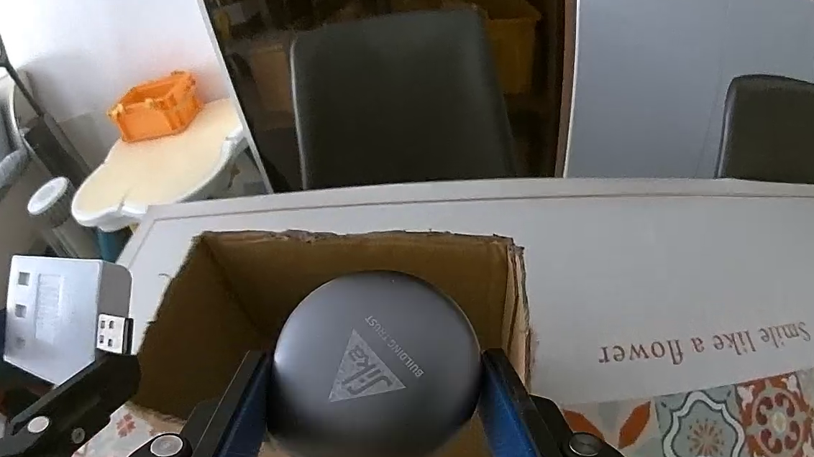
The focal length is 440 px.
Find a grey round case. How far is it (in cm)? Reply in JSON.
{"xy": [376, 378], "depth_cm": 9.9}
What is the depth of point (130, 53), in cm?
134.6
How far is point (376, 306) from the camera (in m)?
0.105
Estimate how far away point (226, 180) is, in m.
1.181
